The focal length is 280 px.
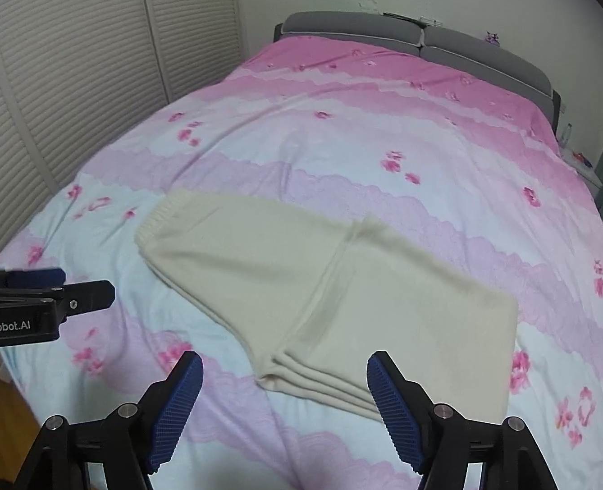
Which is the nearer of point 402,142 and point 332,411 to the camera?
point 332,411

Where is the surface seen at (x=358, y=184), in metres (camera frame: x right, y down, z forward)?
(0.103, -0.111, 0.490)

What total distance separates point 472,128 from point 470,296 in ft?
2.12

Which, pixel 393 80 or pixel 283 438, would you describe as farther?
pixel 393 80

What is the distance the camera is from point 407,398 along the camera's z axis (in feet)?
0.26

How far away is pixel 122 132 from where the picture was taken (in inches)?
47.02

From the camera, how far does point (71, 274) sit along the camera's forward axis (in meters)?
0.42

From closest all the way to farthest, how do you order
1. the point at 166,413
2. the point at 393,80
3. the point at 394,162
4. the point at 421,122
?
1. the point at 166,413
2. the point at 394,162
3. the point at 421,122
4. the point at 393,80

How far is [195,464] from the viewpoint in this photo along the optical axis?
0.21 metres

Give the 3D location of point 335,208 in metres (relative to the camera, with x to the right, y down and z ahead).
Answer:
(0.058, -0.063, 0.464)

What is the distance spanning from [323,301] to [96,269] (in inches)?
16.91

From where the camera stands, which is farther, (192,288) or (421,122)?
(421,122)

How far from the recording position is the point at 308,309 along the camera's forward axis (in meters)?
0.35

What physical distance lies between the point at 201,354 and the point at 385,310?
0.819 feet

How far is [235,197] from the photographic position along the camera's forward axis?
491mm

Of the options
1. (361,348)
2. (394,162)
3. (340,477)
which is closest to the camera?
(340,477)

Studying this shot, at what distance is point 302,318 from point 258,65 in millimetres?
1273

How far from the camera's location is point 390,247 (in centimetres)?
40.9

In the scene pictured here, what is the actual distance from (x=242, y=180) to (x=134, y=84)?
4.118 feet

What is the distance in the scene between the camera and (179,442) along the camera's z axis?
0.23m

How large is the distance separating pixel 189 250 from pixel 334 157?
1.113 feet

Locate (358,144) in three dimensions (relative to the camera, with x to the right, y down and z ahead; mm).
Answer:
(128, -224, 578)

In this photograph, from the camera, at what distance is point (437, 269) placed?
38.8cm
